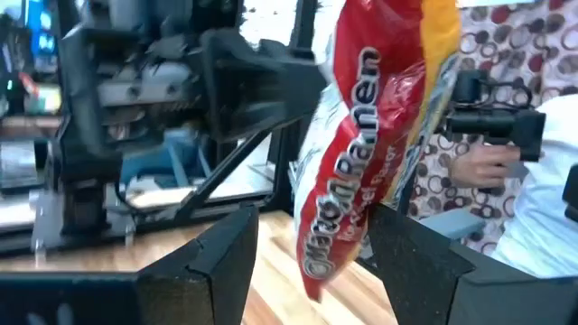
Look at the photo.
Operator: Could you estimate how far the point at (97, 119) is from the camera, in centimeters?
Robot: Approx. 13.7 centimeters.
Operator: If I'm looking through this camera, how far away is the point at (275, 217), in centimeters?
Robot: Approx. 61.5 centimeters.
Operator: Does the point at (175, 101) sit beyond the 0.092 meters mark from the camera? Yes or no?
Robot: Yes.
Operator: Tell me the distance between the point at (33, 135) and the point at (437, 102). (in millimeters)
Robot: Approx. 1549 millimeters.
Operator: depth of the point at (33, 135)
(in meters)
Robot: Approx. 1.182 meters.
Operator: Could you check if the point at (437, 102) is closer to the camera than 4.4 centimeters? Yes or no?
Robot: No.
